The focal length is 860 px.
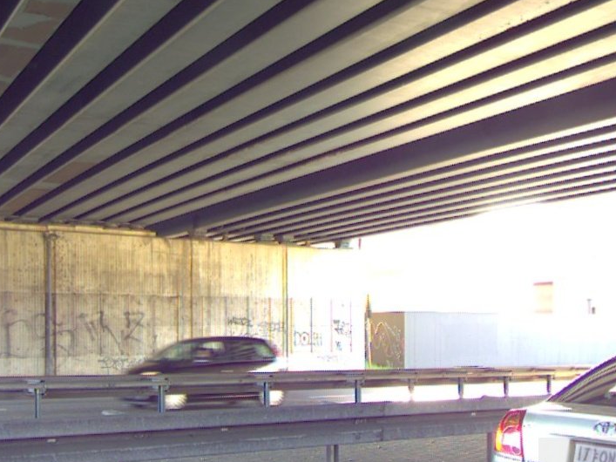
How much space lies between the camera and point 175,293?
97.4ft

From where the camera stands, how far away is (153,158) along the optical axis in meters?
20.0

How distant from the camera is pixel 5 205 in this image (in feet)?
82.2

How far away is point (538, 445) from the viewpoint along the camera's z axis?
489cm

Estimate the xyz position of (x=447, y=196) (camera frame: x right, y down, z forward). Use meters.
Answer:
(4.13, -0.94, 27.87)

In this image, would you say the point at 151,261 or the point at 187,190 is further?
the point at 151,261

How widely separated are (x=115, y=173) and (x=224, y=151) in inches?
189

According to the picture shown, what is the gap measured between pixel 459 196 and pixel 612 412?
22600mm

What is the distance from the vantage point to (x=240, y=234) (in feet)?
105

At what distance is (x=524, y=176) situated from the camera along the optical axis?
2362 centimetres

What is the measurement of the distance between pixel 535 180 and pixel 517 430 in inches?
802

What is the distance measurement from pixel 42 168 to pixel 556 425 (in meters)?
17.3

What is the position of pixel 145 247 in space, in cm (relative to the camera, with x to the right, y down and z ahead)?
(-556, 52, 2904)

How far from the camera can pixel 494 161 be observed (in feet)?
71.8

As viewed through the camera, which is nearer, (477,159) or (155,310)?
(477,159)

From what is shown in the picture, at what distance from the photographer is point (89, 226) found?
90.9ft

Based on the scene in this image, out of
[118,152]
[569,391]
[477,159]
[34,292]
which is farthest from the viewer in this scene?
[34,292]

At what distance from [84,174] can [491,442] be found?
1712cm

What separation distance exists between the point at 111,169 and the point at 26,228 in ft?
24.5

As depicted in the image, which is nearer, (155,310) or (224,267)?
(155,310)

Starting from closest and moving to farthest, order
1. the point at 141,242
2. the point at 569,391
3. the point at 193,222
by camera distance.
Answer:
the point at 569,391, the point at 141,242, the point at 193,222

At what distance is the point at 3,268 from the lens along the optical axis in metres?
25.5

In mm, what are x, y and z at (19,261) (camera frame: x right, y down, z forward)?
(-9018, 839, 25937)
